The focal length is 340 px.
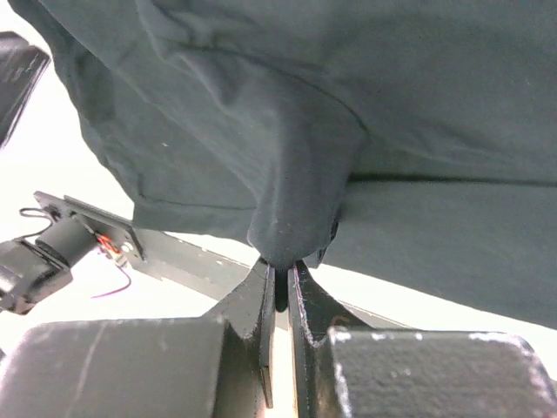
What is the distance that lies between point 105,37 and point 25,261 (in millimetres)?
326

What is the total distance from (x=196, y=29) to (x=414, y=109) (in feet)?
0.429

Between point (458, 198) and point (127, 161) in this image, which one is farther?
point (127, 161)

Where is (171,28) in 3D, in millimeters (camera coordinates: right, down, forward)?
(-64, -104, 189)

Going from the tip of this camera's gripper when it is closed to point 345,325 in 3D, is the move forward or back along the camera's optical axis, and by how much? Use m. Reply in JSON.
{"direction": "back", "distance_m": 0.076}

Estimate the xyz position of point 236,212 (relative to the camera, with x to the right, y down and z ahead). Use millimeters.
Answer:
(-47, -2, 325)

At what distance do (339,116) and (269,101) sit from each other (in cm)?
4.3

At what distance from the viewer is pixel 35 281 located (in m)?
0.408

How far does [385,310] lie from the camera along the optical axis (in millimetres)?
334

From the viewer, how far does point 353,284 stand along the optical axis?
1.077ft

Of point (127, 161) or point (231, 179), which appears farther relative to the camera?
point (127, 161)

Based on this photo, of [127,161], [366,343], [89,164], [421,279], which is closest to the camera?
[366,343]

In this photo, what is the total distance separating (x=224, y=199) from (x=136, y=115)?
10.4cm

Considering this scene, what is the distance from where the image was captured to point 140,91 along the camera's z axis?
0.820ft

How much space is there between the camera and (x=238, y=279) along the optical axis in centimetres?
42.1

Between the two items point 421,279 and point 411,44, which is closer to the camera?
point 411,44

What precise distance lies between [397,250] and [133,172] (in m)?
0.269

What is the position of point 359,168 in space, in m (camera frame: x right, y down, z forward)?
(0.050, -0.031, 0.232)

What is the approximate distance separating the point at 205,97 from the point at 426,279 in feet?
0.718

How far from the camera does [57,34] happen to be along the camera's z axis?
10.54 inches

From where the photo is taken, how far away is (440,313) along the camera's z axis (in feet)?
0.991

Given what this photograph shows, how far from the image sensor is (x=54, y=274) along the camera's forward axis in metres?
0.432

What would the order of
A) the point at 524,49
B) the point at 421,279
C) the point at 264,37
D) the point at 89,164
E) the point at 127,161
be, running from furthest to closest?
the point at 89,164 > the point at 127,161 > the point at 421,279 > the point at 264,37 > the point at 524,49

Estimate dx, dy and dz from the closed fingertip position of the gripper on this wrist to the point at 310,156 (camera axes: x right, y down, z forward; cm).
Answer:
(1.5, -5.1, 4.3)

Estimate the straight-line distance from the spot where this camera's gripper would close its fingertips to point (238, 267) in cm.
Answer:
26.2

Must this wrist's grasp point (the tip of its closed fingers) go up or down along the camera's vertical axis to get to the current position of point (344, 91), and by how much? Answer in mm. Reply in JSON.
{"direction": "up", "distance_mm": 89}

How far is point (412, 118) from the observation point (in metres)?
0.195
